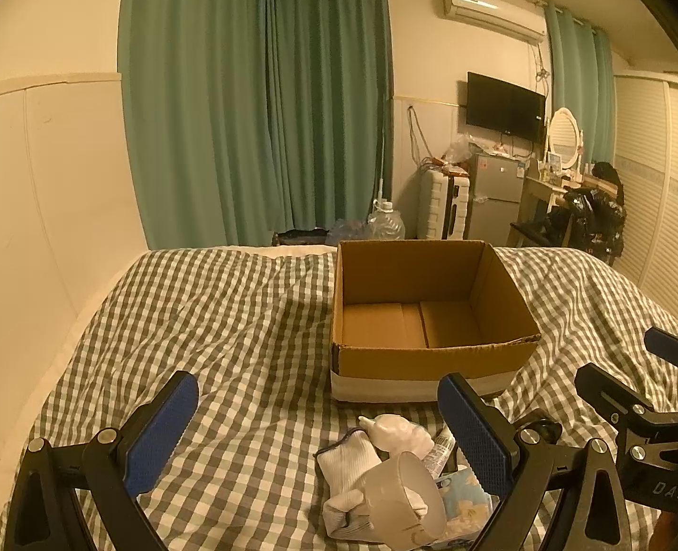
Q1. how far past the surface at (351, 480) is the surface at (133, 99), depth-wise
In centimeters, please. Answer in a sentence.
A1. The surface at (133, 99) is 35.7 centimetres farther back.

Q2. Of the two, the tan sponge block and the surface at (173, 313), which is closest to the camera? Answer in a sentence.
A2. I can't answer that: there isn't a tan sponge block in the photo.

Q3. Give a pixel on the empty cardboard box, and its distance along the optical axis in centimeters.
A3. (428, 370), 23.0 centimetres

